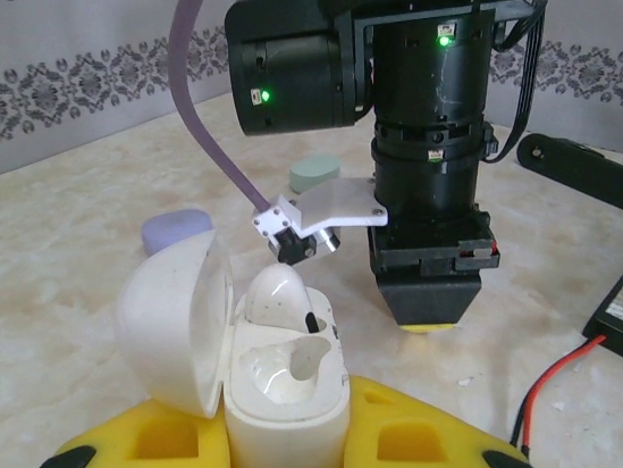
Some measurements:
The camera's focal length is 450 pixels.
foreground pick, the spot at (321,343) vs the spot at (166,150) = spot at (321,343)
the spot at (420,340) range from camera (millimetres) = 315
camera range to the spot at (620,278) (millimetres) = 359
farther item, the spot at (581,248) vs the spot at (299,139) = spot at (299,139)
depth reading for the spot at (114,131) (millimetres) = 585
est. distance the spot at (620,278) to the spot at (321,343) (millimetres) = 368
